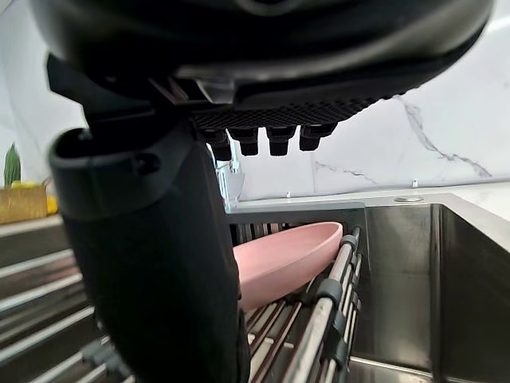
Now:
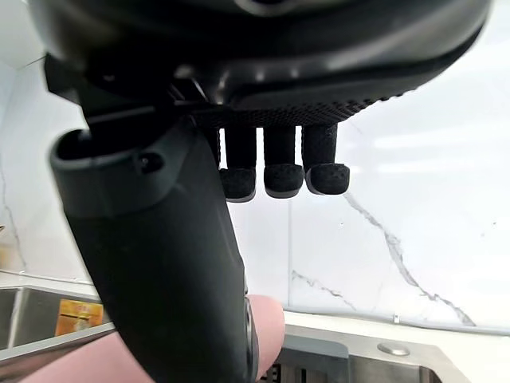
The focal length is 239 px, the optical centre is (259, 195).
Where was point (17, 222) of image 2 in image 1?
hidden
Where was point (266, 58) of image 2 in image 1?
on the gripper
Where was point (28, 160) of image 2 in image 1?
[48, 113]
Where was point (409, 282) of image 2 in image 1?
[429, 148]
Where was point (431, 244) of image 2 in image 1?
[451, 107]
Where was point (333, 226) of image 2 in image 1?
hidden
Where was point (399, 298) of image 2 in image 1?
[418, 164]
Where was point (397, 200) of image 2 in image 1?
hidden
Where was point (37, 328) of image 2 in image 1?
hidden
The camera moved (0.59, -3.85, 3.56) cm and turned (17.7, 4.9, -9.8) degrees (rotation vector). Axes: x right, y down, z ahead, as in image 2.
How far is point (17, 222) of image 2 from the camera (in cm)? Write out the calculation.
In image 1: hidden, so can't triangulate
Depth by eye ≈ 69.6 cm
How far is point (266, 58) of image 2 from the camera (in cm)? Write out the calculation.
In image 1: it moves with the camera, so can't triangulate
Depth by eye ≈ 4.4 cm
